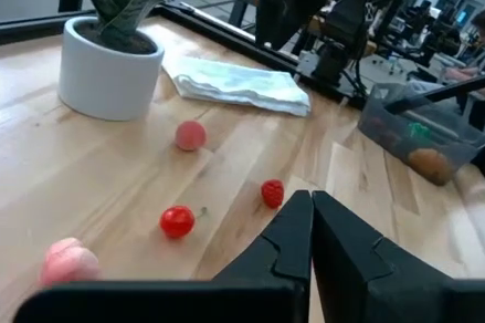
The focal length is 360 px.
What's the depth to the cloth near x=211, y=81? In m, please. Digits only.
0.520
I'd like to know the width of the red berry near x=177, y=220. In m, please. Digits only.
0.024
